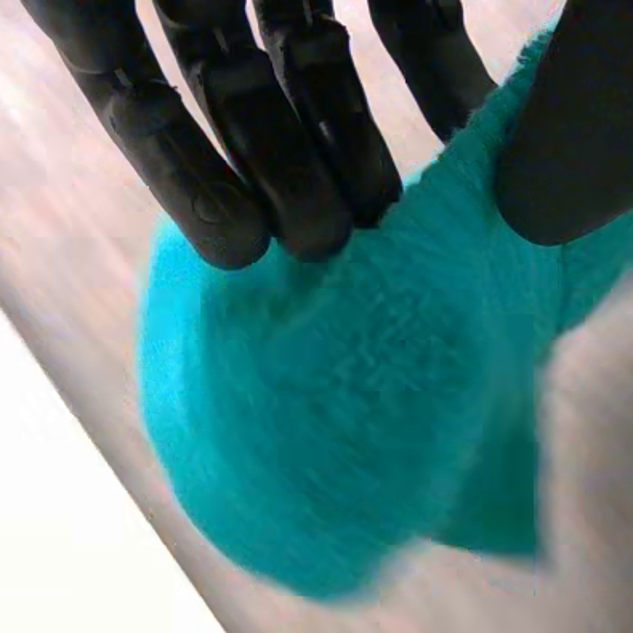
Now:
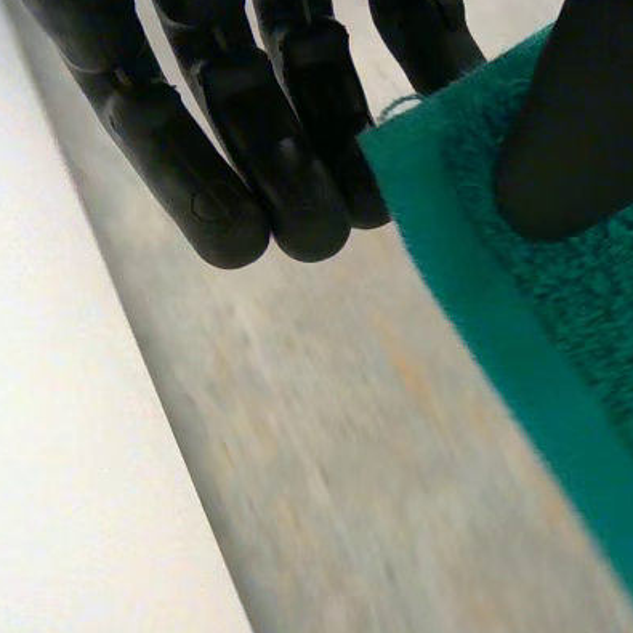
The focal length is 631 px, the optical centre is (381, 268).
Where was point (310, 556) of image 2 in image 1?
[116, 324]
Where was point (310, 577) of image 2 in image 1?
[119, 343]
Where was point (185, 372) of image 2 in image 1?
out of view
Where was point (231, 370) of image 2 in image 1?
[6, 163]
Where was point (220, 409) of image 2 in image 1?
[0, 204]
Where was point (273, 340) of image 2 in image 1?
[46, 124]
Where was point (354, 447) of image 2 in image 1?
[146, 213]
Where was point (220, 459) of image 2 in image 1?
[9, 252]
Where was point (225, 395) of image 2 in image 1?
[3, 188]
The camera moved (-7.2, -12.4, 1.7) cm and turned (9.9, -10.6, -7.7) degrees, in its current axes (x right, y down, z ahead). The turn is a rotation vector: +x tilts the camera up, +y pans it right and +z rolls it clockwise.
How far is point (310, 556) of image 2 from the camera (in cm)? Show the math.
Match in image 1: (116, 324)
Lens distortion: small
With the camera's turn undone = (116, 324) rotated by (-9.9, 10.6, 7.7) degrees = (228, 402)
Shift in y = 402 - 556 = -154 px
Pixels from centre = 402 - 268 = 134 px
Depth = (focal length * move down - pixels from centre * move ahead) / shift = (631 * (-12.4) - 134 * 1.7) / (-154) = (-7824.4 - 227.8) / (-154) = -8052.2 / (-154) = 52.3 cm
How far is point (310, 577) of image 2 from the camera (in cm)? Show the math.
Match in image 1: (119, 343)
Lens distortion: small
With the camera's turn undone = (119, 343) rotated by (-9.9, 10.6, 7.7) degrees = (227, 421)
Shift in y = 421 - 577 = -156 px
Pixels from centre = 421 - 268 = 153 px
Depth = (focal length * move down - pixels from centre * move ahead) / shift = (631 * (-12.4) - 153 * 1.7) / (-156) = (-7824.4 - 260.1) / (-156) = -8084.5 / (-156) = 51.8 cm
